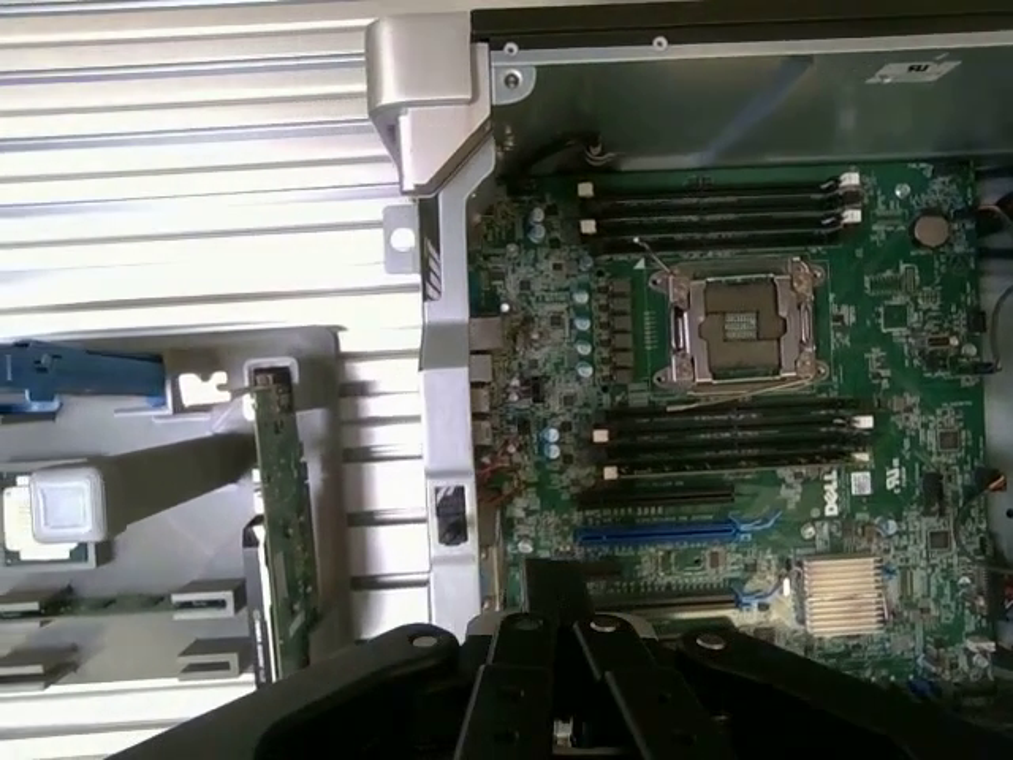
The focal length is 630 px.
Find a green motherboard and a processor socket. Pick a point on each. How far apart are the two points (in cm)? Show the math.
Green motherboard: pixel (730, 407), depth ≈ 35.3 cm
Processor socket: pixel (744, 331), depth ≈ 35.4 cm
Offset across the image ≈ 4.4 cm
Depth offset = 35.4 - 35.3 = 0.1 cm
Straight-line distance = √(offset across the image² + depth offset²) = √(4.4² + 0.1²) = 4.4 cm
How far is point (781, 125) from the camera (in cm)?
30.0
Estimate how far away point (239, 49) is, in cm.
37.3
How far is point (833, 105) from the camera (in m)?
0.276
